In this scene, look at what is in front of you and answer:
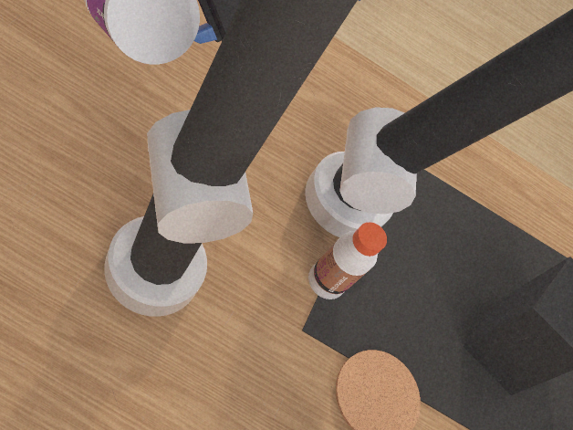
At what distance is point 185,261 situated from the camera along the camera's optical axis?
2.040 ft

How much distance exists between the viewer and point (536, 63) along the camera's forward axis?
1.881 feet

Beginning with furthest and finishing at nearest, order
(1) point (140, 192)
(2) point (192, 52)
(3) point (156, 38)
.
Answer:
(2) point (192, 52)
(1) point (140, 192)
(3) point (156, 38)

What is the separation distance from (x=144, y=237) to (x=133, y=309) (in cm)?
9.3

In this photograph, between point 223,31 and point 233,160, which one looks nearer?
point 233,160

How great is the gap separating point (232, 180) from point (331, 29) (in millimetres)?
159

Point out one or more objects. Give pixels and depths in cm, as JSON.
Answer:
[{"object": "bottle", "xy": [347, 260], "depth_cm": 68.2}, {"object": "coaster", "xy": [377, 393], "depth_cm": 71.2}]

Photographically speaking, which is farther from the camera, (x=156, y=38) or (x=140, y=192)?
(x=140, y=192)

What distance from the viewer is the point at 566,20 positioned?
55.7 cm

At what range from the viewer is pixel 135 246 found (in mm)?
632

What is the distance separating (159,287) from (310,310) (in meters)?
0.169

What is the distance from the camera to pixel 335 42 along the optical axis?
0.936 metres

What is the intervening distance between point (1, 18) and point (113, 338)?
380 mm

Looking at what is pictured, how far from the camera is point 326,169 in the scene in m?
0.783

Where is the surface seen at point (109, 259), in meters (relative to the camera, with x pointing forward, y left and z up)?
(0.651, 0.163, -0.041)

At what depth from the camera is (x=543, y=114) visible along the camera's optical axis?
7.817ft

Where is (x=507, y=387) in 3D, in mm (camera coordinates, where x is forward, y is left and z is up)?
(767, -240, -187)

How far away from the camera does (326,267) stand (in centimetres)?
71.2
